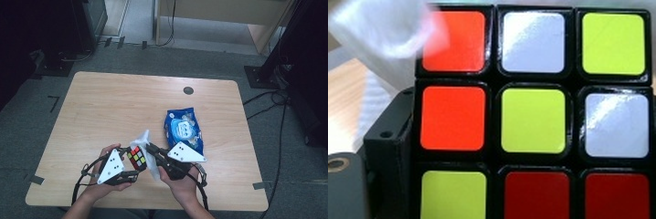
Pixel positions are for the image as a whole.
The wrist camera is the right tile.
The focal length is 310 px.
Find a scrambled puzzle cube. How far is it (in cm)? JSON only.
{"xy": [533, 124], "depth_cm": 7.8}
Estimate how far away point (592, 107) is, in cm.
7.8
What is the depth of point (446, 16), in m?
0.080
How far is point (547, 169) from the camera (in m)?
0.077
